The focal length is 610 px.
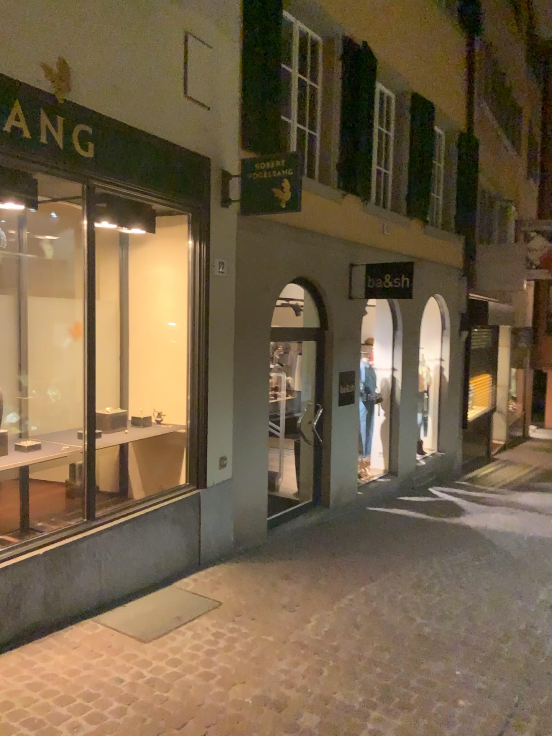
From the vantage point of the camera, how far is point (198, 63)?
4.72 m

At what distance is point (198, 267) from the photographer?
5.00 m

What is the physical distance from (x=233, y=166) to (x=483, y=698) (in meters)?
4.07

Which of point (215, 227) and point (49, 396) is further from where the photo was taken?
point (215, 227)

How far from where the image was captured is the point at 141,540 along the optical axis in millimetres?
4457

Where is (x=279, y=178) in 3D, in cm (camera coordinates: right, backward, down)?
(3, -484, -144)

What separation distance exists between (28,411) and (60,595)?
135 cm

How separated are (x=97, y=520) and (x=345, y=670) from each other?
1.86 meters

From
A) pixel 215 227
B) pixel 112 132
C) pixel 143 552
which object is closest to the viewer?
pixel 112 132

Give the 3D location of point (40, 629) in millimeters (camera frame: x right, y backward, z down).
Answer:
(-1391, -3623, 1599)

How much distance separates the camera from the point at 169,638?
3.66 metres

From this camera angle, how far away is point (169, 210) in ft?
15.2

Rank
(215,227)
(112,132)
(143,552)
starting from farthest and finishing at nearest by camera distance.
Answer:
(215,227), (143,552), (112,132)

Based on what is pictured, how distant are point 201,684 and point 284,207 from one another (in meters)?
3.41

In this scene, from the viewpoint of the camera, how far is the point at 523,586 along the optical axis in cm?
496

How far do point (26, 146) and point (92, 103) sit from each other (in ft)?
1.97

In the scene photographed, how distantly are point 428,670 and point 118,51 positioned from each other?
425cm

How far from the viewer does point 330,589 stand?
4625mm

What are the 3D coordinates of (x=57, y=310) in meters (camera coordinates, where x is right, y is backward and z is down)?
(-1.64, -4.61, -0.37)

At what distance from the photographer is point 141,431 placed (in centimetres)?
473

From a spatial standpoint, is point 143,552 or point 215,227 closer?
point 143,552

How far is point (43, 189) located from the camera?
3738mm

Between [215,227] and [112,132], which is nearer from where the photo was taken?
[112,132]
